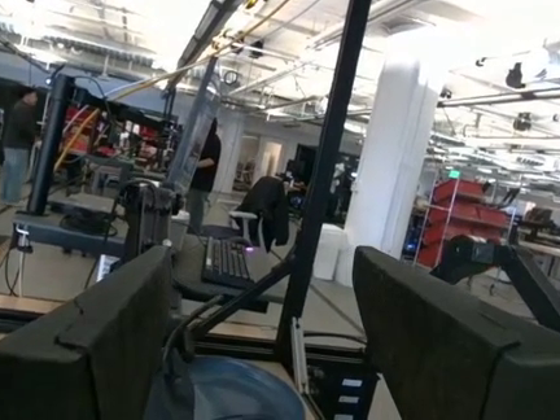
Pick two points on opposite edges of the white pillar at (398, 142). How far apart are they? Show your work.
True size ≈ 56.6 cm
Endpoints: (368, 134), (425, 149)
Apparent size = √((425 - 368)² + (149 - 134)²) = 59 px
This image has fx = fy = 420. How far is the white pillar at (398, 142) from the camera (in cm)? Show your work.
Depth = focal length × true size / apparent size = 420 × 56.6 / 59 = 402.9 cm
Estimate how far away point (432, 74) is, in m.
3.986
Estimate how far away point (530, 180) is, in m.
5.161
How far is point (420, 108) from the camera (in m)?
3.985
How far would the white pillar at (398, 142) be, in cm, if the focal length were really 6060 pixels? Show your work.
Depth = focal length × true size / apparent size = 6060 × 56.6 / 59 = 5813.5 cm
